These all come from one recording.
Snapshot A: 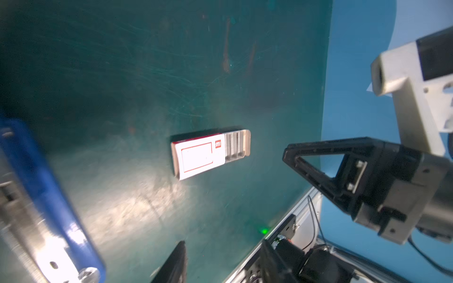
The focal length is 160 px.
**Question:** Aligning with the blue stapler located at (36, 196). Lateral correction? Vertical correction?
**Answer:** Left 13.7 cm, then up 1.2 cm.

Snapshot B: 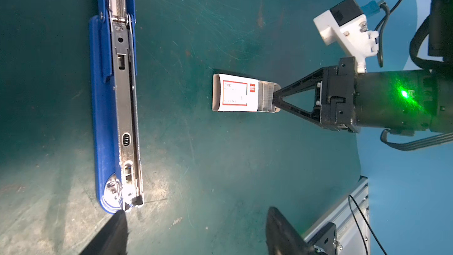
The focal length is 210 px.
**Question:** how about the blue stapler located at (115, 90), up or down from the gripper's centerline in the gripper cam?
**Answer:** Up.

